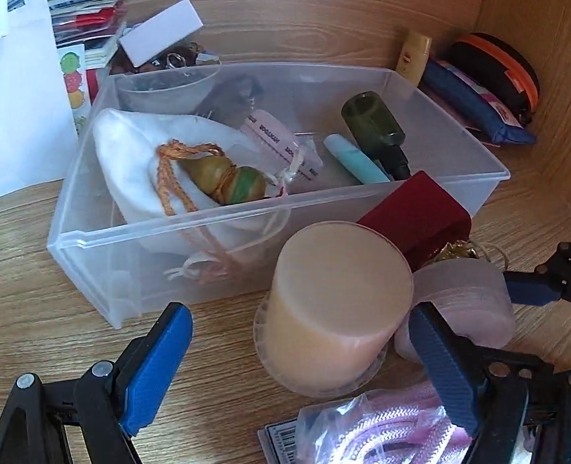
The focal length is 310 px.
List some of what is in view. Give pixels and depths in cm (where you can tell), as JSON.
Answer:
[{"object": "wooden desk", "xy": [27, 300]}, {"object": "peach candle", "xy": [335, 305], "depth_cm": 10.1}, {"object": "clear bin", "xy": [280, 220]}, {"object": "teal tube", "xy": [353, 158], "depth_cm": 24.3}, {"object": "white pouch", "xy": [136, 161], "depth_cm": 10.8}, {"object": "dark green bottle", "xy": [375, 126], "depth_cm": 23.9}]

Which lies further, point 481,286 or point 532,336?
point 532,336

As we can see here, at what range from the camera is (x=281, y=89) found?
0.783 ft

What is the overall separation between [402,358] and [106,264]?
15.7 centimetres

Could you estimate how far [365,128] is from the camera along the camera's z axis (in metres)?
0.242

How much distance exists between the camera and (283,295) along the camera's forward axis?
10.3 centimetres

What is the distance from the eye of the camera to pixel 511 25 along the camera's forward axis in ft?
0.931

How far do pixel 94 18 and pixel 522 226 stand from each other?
0.419m

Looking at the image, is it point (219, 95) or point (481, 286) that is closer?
point (481, 286)

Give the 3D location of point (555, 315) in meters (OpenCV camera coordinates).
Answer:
(0.227, 0.074, 0.176)

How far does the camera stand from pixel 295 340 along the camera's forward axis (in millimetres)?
105

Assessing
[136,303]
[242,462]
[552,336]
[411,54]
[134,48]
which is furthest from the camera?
[411,54]

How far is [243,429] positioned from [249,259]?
8.5 centimetres

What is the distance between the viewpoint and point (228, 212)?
11.2 cm

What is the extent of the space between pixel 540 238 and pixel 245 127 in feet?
0.990

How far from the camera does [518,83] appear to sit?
0.899 ft

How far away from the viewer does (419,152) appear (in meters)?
0.243

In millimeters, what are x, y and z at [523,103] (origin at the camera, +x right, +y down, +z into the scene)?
(307, -166, 282)
